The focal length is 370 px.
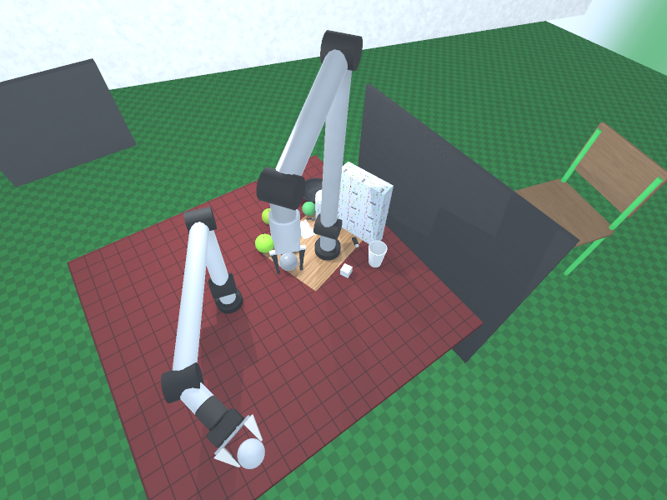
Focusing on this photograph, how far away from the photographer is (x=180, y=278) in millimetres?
1307

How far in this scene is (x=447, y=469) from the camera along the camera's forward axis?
1704mm

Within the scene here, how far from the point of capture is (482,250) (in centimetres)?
148.2

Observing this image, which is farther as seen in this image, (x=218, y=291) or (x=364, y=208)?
(x=364, y=208)

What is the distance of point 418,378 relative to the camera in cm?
194.5

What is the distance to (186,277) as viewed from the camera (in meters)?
0.927

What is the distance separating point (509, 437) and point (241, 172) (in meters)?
2.395

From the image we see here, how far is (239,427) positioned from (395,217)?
1.352m

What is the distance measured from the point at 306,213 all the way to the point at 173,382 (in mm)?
829

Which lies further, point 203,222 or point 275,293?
point 275,293

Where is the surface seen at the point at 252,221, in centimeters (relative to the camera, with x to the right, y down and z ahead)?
(-32.3, -11.4, 147.0)

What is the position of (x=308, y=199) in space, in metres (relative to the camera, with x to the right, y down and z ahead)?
(-0.106, -0.210, 1.536)

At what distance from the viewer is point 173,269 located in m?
1.329

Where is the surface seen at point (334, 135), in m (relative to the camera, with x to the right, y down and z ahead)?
(0.003, -0.308, 0.993)

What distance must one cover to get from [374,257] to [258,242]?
0.423 m

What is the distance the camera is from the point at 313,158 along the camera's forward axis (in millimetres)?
1697

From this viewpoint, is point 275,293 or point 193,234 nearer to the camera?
point 193,234

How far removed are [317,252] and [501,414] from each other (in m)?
1.311

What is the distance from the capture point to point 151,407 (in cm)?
105.6

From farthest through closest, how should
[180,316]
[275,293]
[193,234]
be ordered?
[275,293]
[193,234]
[180,316]

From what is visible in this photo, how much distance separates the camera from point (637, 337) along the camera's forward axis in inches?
83.07

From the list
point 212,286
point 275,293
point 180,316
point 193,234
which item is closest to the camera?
point 180,316

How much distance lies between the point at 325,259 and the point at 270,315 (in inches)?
11.27
